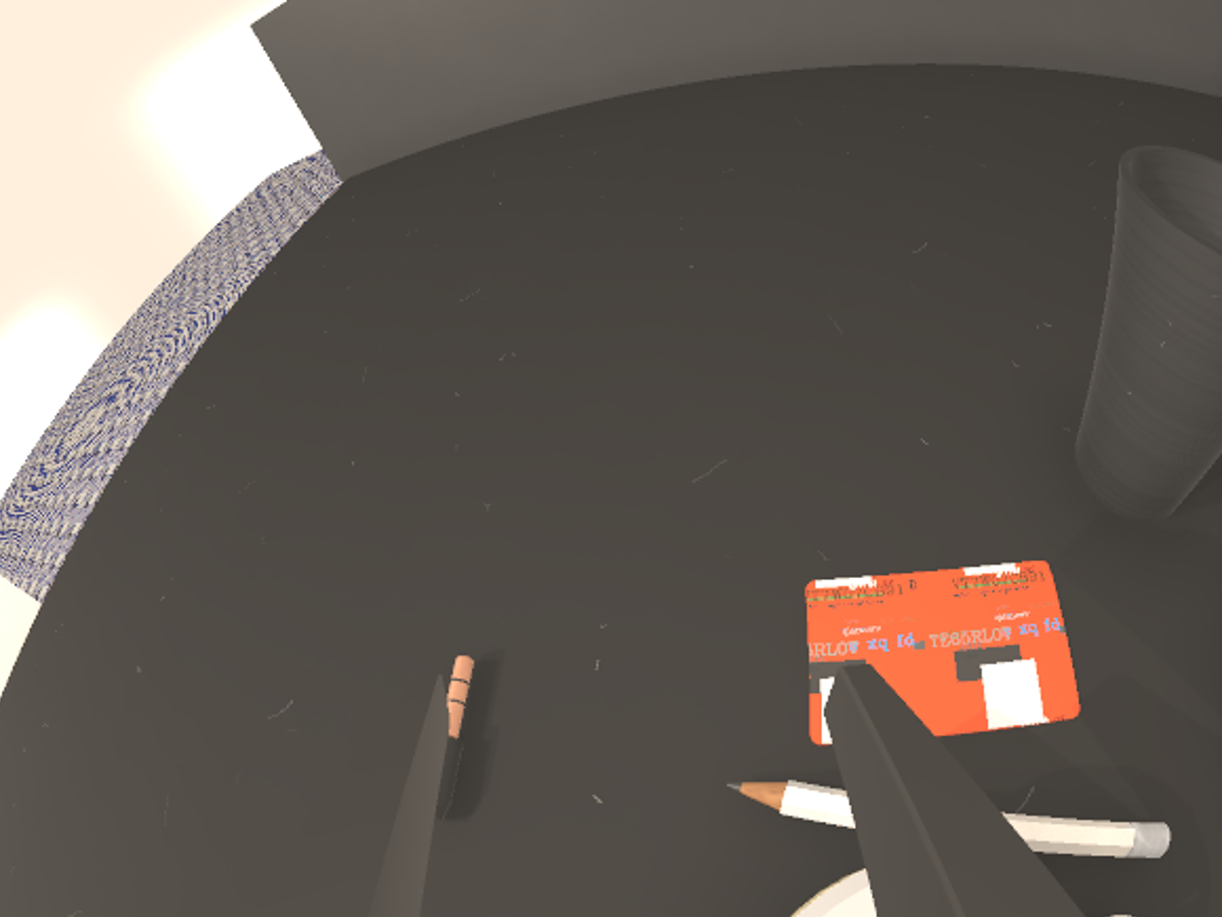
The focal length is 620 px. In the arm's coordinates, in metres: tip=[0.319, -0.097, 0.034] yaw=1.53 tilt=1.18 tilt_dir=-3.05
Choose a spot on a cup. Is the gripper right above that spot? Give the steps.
Cup: at (1191, 323)
Going straight down, the gripper lands at: (707, 786)
Error right in the picture ≈ 0.151 m
Error up in the picture ≈ 0.059 m
Picture right, in the arm's axes = (cos(yaw), sin(yaw)) = (cos(1.53), sin(1.53)) = (0.041, 0.999)
Picture up, in the arm's axes = (-sin(yaw), cos(yaw)) = (-0.999, 0.041)
Move = error right × picture right + error up × picture up = 0.151 × (0.041, 0.999) + 0.059 × (-0.999, 0.041) = (-0.053, 0.153) m
New position = tip + move = (0.319, -0.097) + (-0.053, 0.153) = (0.266, 0.056) m
Distance to move = √((-0.053)² + 0.153²) = 0.162 m
Lined up (within 0.02 m)? 0.162 ≥ 0.02, so no
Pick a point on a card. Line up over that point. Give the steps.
Card: at (949, 646)
Going straight down, the gripper lands at: (707, 786)
Error right in the picture ≈ 0.079 m
Error up in the picture ≈ 0.029 m
Picture right, in the arm's axes = (cos(yaw), sin(yaw)) = (cos(1.53), sin(1.53)) = (0.041, 0.999)
Picture up, in the arm's axes = (-sin(yaw), cos(yaw)) = (-0.999, 0.041)
Move = error right × picture right + error up × picture up = 0.079 × (0.041, 0.999) + 0.029 × (-0.999, 0.041) = (-0.026, 0.080) m
New position = tip + move = (0.319, -0.097) + (-0.026, 0.080) = (0.293, -0.017) m
Distance to move = √((-0.026)² + 0.080²) = 0.084 m
Lined up already (within 0.02 m)? 0.084 ≥ 0.02, so no
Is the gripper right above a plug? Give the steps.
Plug: at (454, 740)
Going straight down, the gripper lands at: (707, 786)
Error right in the picture ≈ -0.079 m
Error up in the picture ≈ 0.018 m
Picture right, in the arm's axes = (cos(yaw), sin(yaw)) = (cos(1.53), sin(1.53)) = (0.041, 0.999)
Picture up, in the arm's axes = (-sin(yaw), cos(yaw)) = (-0.999, 0.041)
Move = error right × picture right + error up × picture up = -0.079 × (0.041, 0.999) + 0.018 × (-0.999, 0.041) = (-0.021, -0.078) m
New position = tip + move = (0.319, -0.097) + (-0.021, -0.078) = (0.298, -0.175) m
Distance to move = √((-0.021)² + (-0.078)²) = 0.081 m
Lined up (within 0.02 m)? 0.081 ≥ 0.02, so no
